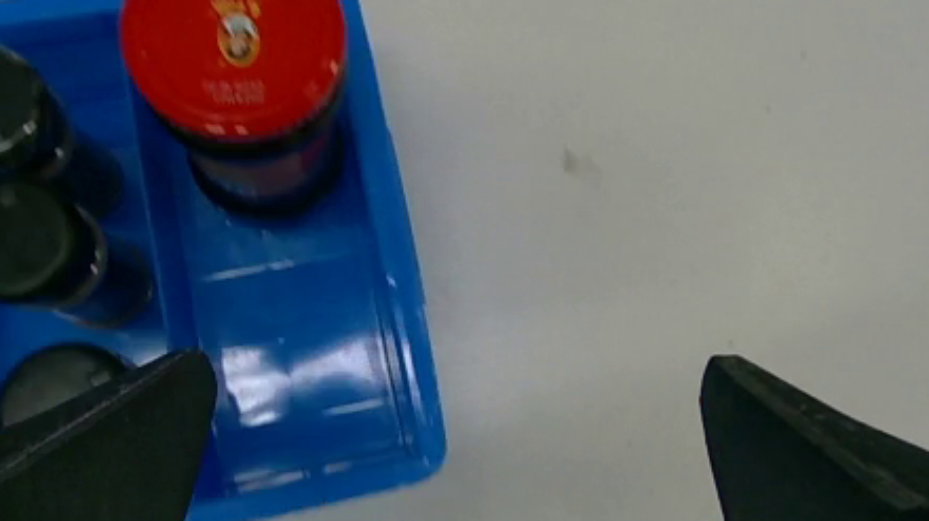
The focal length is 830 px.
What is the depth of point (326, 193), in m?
0.35
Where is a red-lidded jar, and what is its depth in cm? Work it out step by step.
Location: (231, 20)
Edges: (131, 71), (343, 71)
Apparent span = 343 - 131 = 212 px
Actual span ~ 6.0 cm
Depth = focal length * actual span / apparent span = 830 * 6.0 / 212 = 23.5 cm
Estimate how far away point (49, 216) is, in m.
0.26
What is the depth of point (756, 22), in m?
0.43
